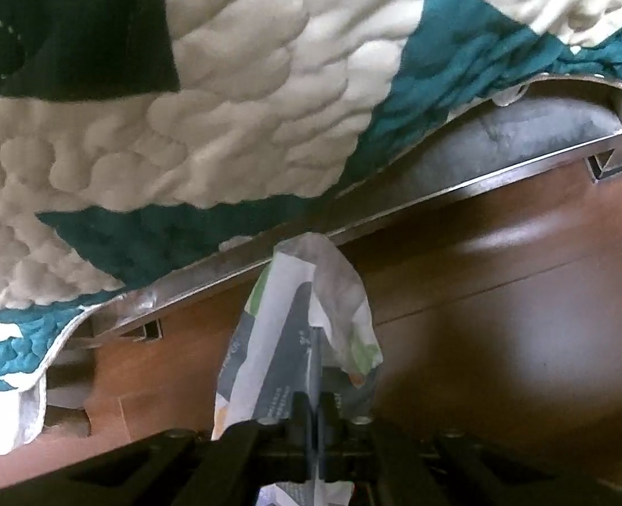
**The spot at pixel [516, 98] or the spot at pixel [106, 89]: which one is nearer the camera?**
The spot at pixel [106, 89]

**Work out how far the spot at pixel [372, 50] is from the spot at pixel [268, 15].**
30 mm

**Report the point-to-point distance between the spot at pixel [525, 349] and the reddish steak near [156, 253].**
Not in frame

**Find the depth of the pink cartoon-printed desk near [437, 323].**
Not in view

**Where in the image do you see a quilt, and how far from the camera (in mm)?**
[209, 90], 92 mm

